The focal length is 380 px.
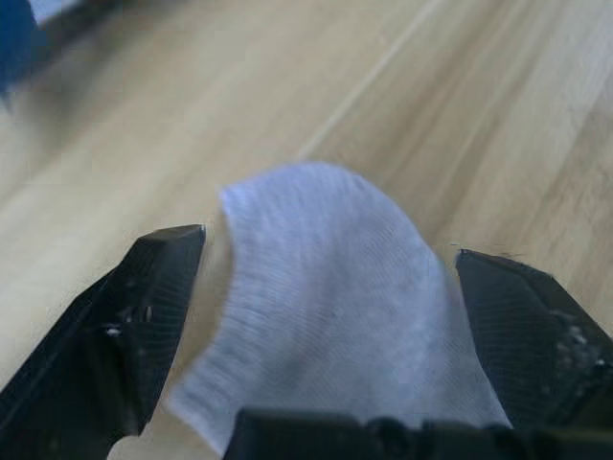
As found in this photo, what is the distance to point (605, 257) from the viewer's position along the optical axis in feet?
0.441

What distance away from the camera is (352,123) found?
15.2cm

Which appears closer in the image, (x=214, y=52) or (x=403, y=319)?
(x=403, y=319)

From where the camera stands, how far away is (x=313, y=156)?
0.460 feet

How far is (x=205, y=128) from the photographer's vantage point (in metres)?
0.144

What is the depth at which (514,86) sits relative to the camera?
0.165 metres

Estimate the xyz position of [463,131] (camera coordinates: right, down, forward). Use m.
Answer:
(0.065, -0.042, 0.154)

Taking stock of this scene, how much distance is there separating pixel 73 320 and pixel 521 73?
0.193 meters

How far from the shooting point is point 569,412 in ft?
0.210

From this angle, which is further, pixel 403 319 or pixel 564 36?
pixel 564 36

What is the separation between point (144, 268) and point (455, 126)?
0.135 metres

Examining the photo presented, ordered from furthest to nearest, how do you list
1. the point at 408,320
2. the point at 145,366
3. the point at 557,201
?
the point at 557,201 → the point at 408,320 → the point at 145,366

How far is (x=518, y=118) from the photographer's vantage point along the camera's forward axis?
159 millimetres

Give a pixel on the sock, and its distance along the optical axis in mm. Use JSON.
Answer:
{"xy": [326, 288], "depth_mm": 105}

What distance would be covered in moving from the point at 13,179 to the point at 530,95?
0.678 feet

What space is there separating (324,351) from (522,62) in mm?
162

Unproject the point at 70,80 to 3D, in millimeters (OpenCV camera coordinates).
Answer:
(-93, -61, 146)

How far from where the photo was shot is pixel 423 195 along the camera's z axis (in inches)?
5.43
